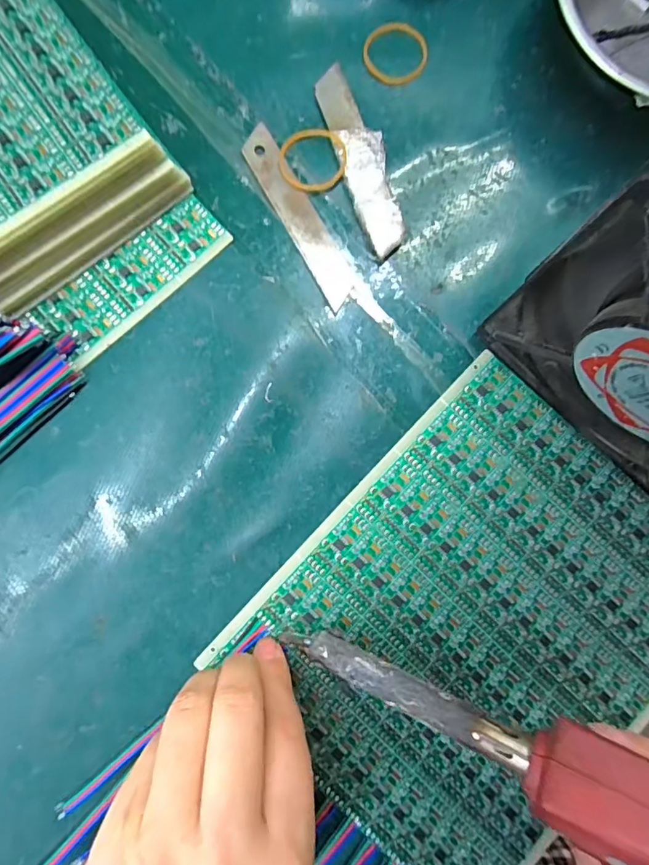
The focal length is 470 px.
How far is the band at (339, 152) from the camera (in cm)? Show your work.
Edge pixels: (278, 161), (346, 161)
Physical span ≈ 3.4 cm
Span in the image = 346 - 278 = 68 px
Depth = focal length * physical span / span in the image = 470 * 3.4 / 68 = 23.5 cm
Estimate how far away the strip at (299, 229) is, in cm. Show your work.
Edge pixels: (251, 133), (348, 299)
Physical span ≈ 9.3 cm
Span in the image = sqrt((348 - 251)^2 + (299 - 133)^2) = 192 px
Depth = focal length * physical span / span in the image = 470 * 9.3 / 192 = 22.8 cm
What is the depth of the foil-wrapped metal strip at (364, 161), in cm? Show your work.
Edge pixels: (331, 66), (394, 251)
Physical span ≈ 9.6 cm
Span in the image = sqrt((394 - 331)^2 + (251 - 66)^2) = 195 px
Depth = focal length * physical span / span in the image = 470 * 9.6 / 195 = 23.1 cm
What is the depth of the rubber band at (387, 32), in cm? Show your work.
Edge pixels: (362, 54), (428, 54)
Physical span ≈ 3.4 cm
Span in the image = 428 - 362 = 66 px
Depth = focal length * physical span / span in the image = 470 * 3.4 / 66 = 24.2 cm
